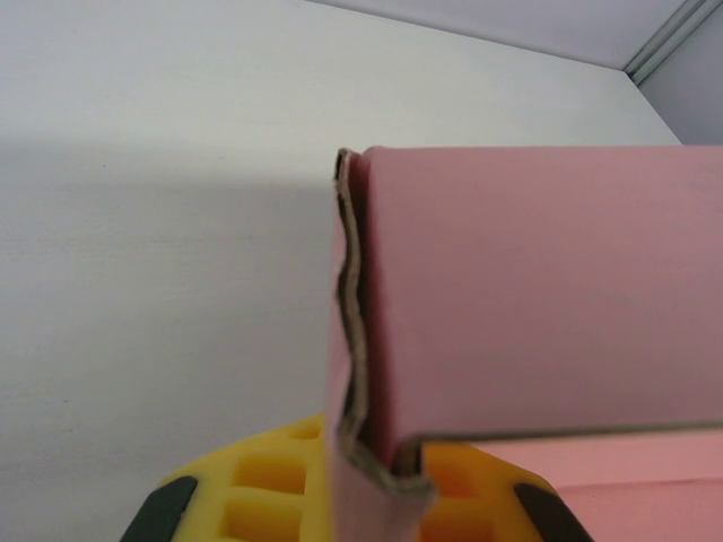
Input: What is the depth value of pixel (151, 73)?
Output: about 29.7cm
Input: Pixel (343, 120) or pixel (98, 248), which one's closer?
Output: pixel (98, 248)
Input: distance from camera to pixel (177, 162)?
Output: about 26.7cm
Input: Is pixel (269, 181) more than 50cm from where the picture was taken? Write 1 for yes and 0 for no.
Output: 0
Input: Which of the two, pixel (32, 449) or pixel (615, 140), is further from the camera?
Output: pixel (615, 140)
